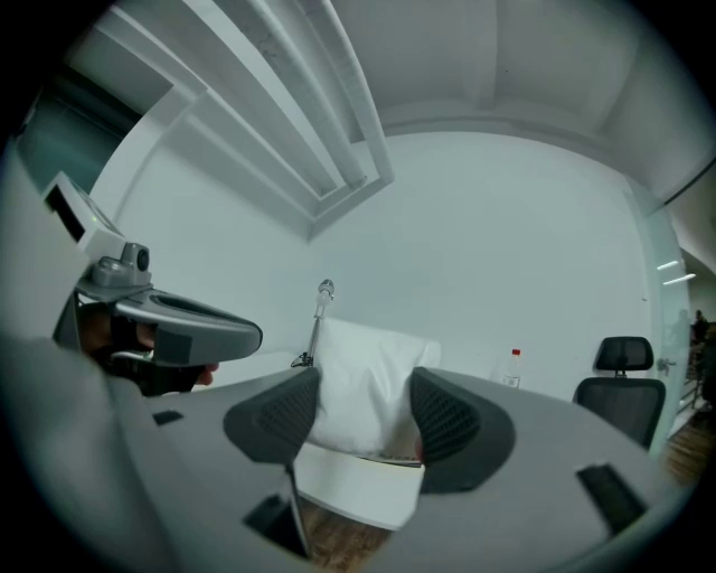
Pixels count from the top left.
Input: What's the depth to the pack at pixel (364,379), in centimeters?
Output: 10.5 centimeters
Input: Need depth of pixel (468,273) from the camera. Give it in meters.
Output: 0.697 meters
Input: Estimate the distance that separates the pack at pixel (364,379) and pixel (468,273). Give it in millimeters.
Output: 775 millimeters
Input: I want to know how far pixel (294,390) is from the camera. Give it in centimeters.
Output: 7.9 centimeters
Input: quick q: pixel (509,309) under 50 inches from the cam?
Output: Yes
